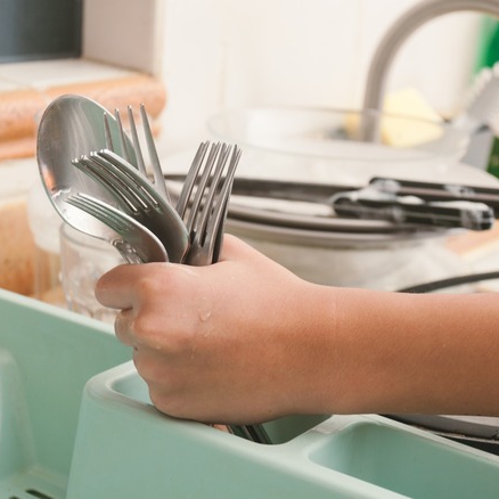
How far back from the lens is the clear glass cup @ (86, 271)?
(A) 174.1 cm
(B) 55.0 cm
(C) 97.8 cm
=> C
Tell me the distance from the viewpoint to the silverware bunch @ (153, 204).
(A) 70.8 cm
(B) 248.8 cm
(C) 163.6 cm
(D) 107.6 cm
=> A
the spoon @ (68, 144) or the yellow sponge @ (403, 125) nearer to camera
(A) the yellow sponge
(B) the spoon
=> B
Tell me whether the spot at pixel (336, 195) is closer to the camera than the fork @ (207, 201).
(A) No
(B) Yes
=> A
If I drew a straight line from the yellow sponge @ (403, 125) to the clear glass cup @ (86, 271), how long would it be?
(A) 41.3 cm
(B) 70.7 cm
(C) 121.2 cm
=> A
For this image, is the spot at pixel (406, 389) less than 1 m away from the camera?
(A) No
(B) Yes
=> B
